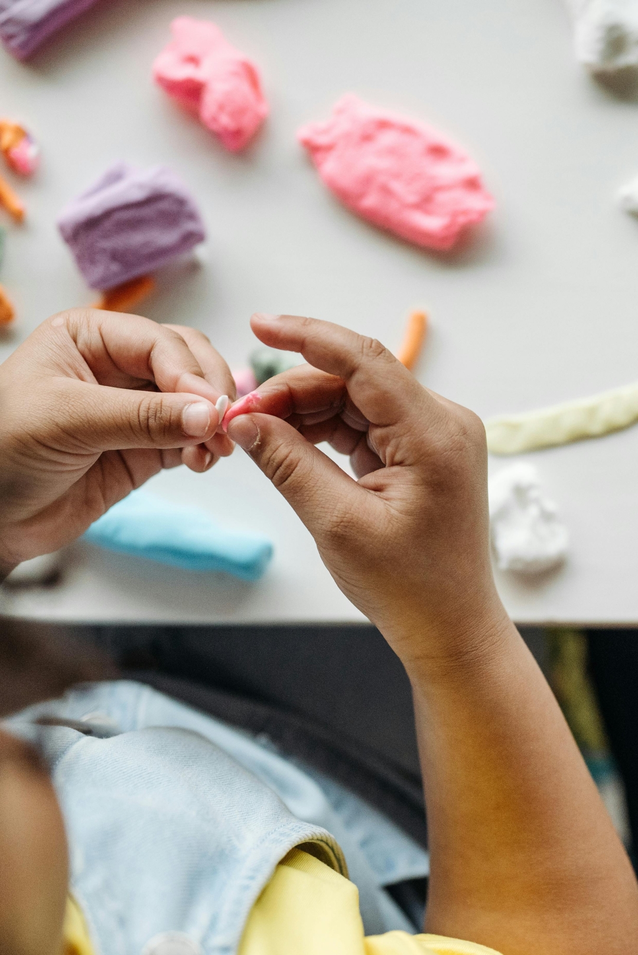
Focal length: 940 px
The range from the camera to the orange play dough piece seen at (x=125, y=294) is 36 cm.
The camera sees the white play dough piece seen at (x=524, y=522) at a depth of 32 cm.
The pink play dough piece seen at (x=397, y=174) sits 34 cm from the camera.
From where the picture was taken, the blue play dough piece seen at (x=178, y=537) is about 34 cm away.
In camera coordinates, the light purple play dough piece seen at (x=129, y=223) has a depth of 34 cm.
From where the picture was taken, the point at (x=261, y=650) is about 42 cm away.
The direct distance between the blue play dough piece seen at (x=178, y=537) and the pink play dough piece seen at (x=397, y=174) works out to 15 cm.
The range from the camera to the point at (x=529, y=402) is 34 cm.
